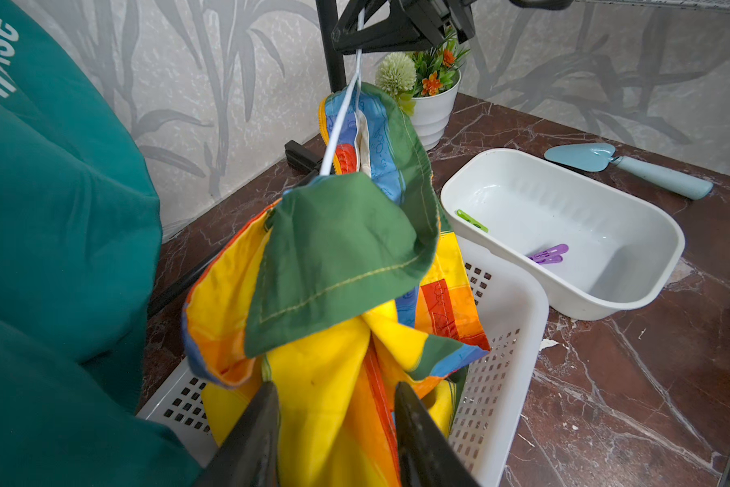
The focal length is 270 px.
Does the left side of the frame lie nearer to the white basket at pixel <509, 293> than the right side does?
no
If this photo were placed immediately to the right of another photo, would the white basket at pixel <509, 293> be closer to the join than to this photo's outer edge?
no
